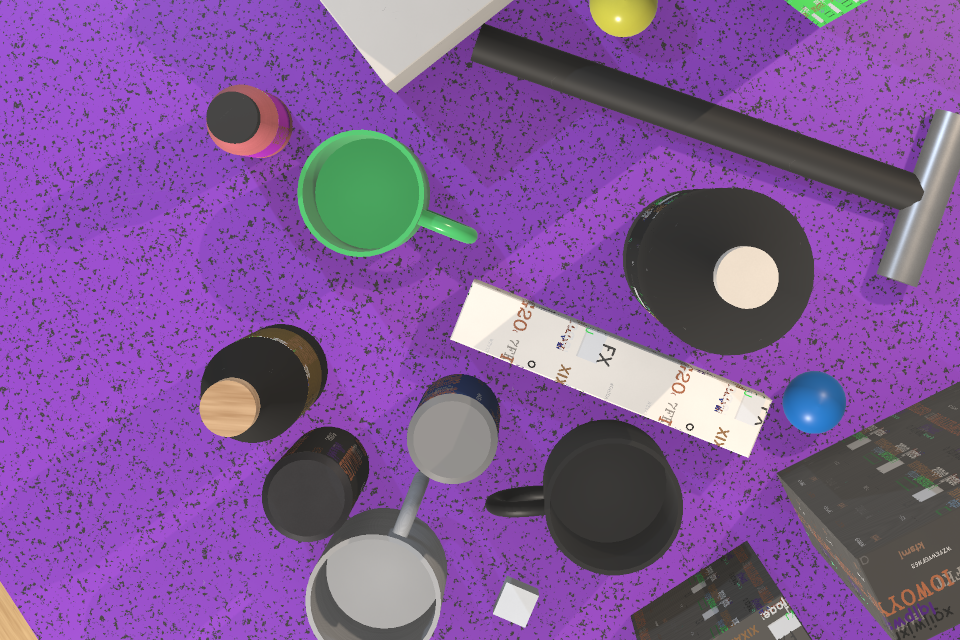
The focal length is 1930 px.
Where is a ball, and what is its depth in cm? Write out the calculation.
Position in the image: (814, 402)
Edge pixels: (783, 402), (845, 402)
Span in the image = 845 - 783 = 62 px
Physical span ≈ 3.8 cm
Depth = focal length * physical span / span in the image = 1930 * 3.8 / 62 = 118.3 cm
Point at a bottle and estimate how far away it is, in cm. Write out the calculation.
Position in the image: (262, 383)
Edge pixels: (225, 347), (297, 419)
Span in the image = sqrt((297 - 225)^2 + (419 - 347)^2) = 102 px
Physical span ≈ 5.8 cm
Depth = focal length * physical span / span in the image = 1930 * 5.8 / 102 = 109.7 cm
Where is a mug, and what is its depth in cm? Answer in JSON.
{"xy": [603, 498], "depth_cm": 125.0}
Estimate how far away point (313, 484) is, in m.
1.12
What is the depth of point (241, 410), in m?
1.02
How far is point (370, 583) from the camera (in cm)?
125.6
